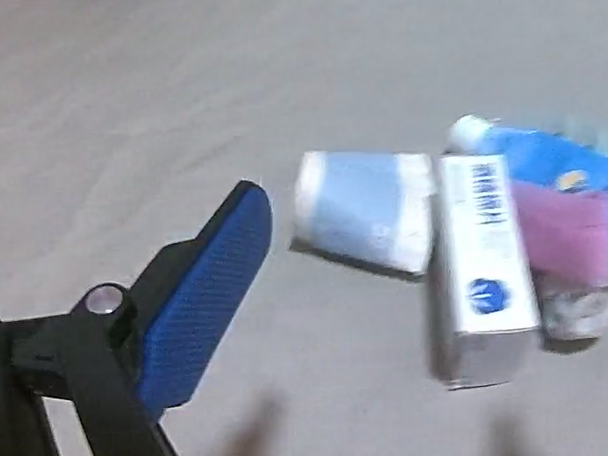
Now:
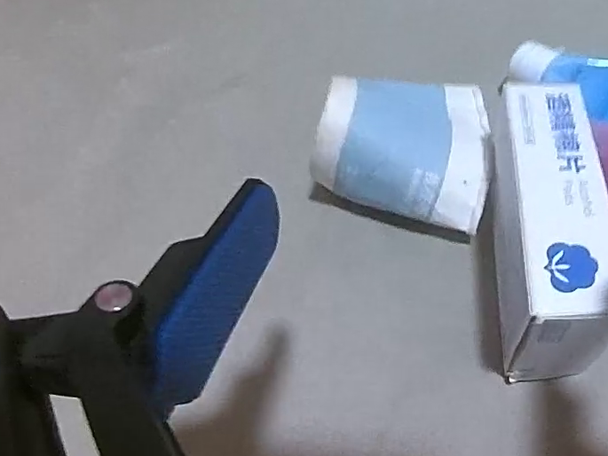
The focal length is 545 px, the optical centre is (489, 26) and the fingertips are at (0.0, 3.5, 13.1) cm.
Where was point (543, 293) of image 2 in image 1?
[467, 315]
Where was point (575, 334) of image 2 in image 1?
[495, 346]
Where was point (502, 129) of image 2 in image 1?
[442, 192]
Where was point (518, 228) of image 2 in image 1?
[448, 268]
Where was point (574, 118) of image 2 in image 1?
[496, 182]
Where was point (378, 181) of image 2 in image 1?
[344, 235]
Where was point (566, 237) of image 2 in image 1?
[487, 274]
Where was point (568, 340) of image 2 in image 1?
[490, 350]
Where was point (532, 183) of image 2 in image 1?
[460, 234]
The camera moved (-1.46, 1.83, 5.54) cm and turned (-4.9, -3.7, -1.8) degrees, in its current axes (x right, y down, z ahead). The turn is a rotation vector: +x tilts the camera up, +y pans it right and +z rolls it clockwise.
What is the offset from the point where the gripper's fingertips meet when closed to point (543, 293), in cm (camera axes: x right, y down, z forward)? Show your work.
Same point in image 1: (467, 315)
Lens distortion: too large to triangulate
Estimated depth ≈ 14.2 cm
Right of the camera ≈ 1.6 cm
Down from the camera ≈ 7.6 cm
Offset = (right, down, depth) − fingertips = (1.6, 7.6, 14.2) − (0.0, 3.5, 13.1) = (1.6, 4.1, 1.1) cm
Between the fingers? no
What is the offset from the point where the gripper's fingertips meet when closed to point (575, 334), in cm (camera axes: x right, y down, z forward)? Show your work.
Same point in image 1: (495, 346)
Lens distortion: too large to triangulate
Estimated depth ≈ 14.4 cm
Right of the camera ≈ 2.6 cm
Down from the camera ≈ 9.3 cm
Offset = (right, down, depth) − fingertips = (2.6, 9.3, 14.4) − (0.0, 3.5, 13.1) = (2.6, 5.8, 1.3) cm
Between the fingers? no
